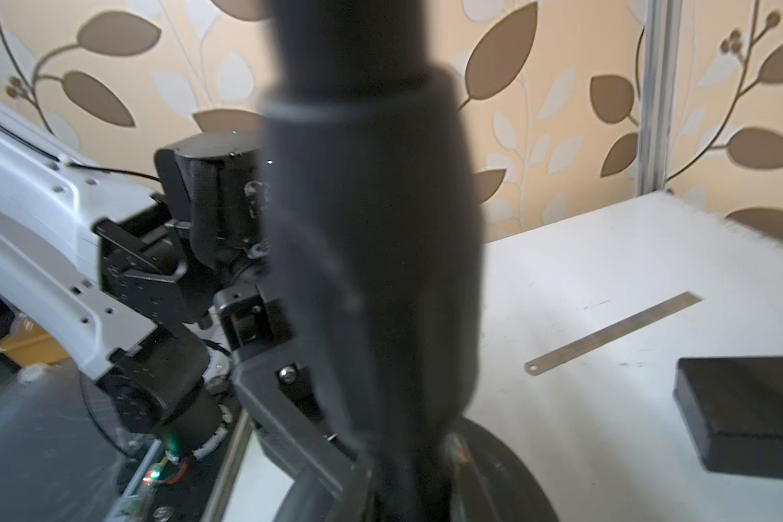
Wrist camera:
left or right from the fingertips to the steel ruler at <614, 329>: right
the black box at <782, 413> left/right of gripper: right
the black box at <782, 413> forward separation from the jaw tips along the tool axis: 0.11 metres
fingertips to the steel ruler at <614, 329> along approach axis: 0.26 metres
